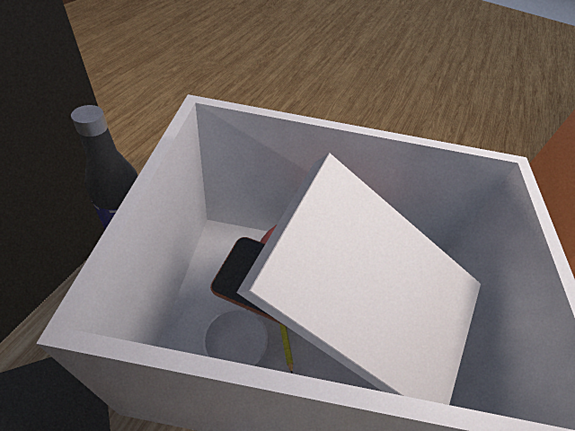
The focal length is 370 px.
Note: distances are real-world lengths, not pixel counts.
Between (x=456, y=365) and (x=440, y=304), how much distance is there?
0.194ft

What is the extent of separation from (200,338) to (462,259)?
0.36m

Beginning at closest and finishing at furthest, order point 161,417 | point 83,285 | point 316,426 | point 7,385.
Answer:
point 83,285, point 316,426, point 161,417, point 7,385

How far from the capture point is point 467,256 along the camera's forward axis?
1.608ft

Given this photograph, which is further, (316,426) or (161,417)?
(161,417)

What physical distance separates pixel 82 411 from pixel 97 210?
0.23 metres

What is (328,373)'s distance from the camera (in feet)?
1.50

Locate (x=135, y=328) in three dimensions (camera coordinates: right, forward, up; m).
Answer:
(-0.154, 0.372, -0.114)

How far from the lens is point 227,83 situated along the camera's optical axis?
2365 mm

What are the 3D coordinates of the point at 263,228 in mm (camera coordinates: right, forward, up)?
(-38, 584, -21)

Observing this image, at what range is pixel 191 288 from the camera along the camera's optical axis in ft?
1.68

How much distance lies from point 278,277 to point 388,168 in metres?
0.23

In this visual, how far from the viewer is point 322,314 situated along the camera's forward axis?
30.4 centimetres

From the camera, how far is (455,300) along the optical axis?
1.246 ft

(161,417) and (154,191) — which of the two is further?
(161,417)

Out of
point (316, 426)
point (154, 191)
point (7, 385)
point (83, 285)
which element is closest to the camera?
point (83, 285)

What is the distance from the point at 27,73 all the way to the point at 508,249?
825 millimetres

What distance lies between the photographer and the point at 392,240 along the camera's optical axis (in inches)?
14.12

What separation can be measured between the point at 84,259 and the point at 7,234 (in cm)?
26.8

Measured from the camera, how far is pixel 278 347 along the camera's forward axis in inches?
18.59

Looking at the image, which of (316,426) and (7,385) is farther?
(7,385)

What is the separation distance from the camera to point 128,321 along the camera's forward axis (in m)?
0.35

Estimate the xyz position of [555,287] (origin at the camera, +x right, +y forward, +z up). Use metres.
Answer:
(0.235, 0.322, -0.063)
